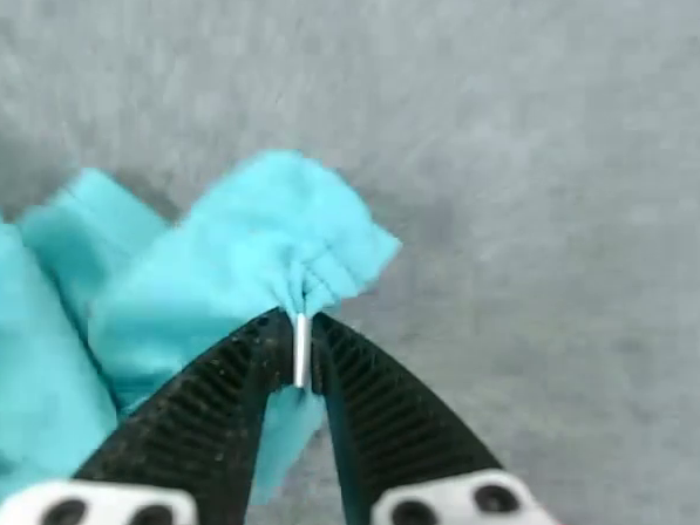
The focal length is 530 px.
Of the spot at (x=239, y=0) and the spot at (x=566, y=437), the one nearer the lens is the spot at (x=239, y=0).
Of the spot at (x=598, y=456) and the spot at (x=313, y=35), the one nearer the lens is the spot at (x=313, y=35).
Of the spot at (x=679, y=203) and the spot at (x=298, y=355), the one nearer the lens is the spot at (x=298, y=355).
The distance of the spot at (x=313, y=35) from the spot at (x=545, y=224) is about 12.3 cm.
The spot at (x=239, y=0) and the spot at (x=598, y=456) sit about 24.5 cm from each other.
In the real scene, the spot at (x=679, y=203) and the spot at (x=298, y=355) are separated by 19.8 cm, point to point.
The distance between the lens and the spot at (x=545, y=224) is 22.9 cm.
